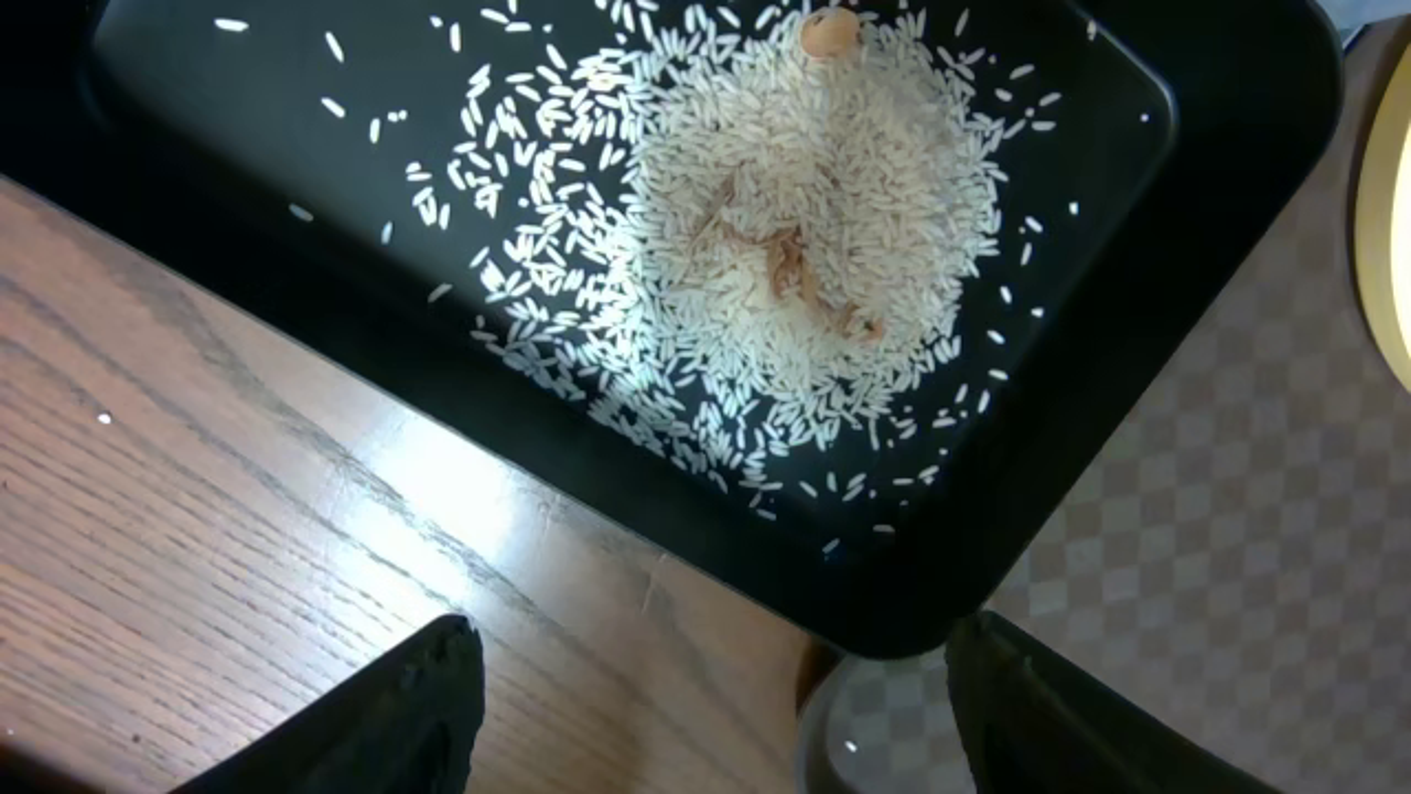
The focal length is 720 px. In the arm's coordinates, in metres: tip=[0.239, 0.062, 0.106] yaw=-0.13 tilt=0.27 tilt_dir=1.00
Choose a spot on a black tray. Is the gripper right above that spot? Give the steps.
Black tray: at (1242, 58)
Spot straight below the gripper: (660, 431)
Gap right in the image ~ 0.144 m
Gap up in the image ~ 0.101 m
Image right, in the arm's axes = (cos(yaw), sin(yaw)) = (cos(-0.13), sin(-0.13)) = (0.992, -0.130)
Image up, in the arm's axes = (-sin(yaw), cos(yaw)) = (0.130, 0.992)
Move = gap right * image right + gap up * image up = 0.144 * (0.992, -0.130) + 0.101 * (0.130, 0.992) = (0.156, 0.081) m
Goal = tip + move = (0.239, 0.062) + (0.156, 0.081) = (0.395, 0.143) m
Length of the move = sqrt(0.156**2 + 0.081**2) = 0.176 m
Lined up (within 0.02 m)? 0.176 >= 0.02, so no
